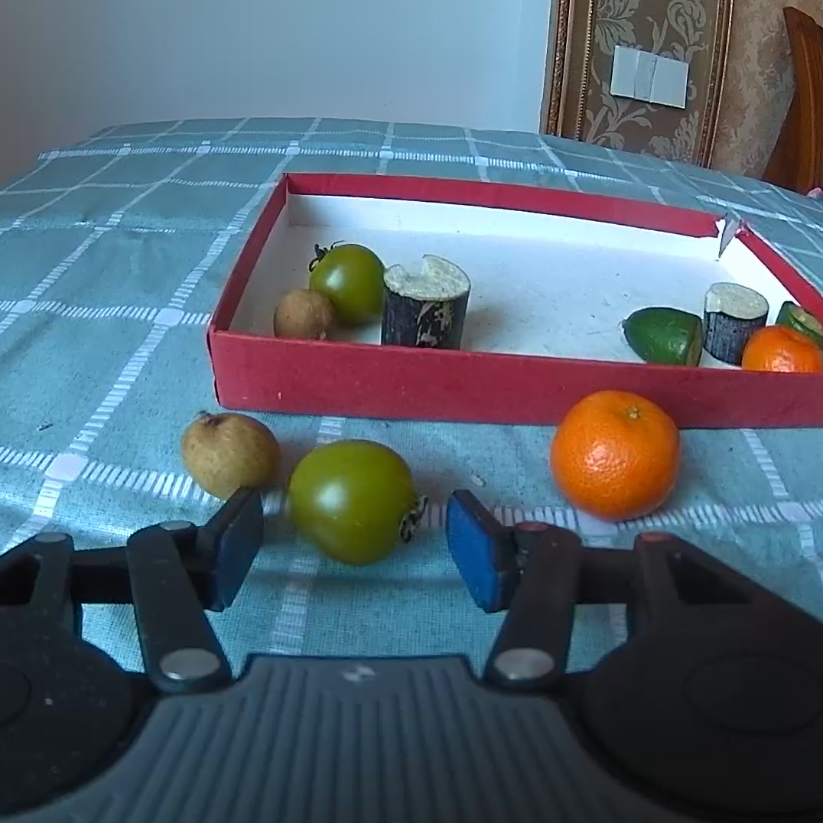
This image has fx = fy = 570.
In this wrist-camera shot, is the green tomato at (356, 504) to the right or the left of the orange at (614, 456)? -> Left.
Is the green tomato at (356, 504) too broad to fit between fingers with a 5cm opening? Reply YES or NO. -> NO.
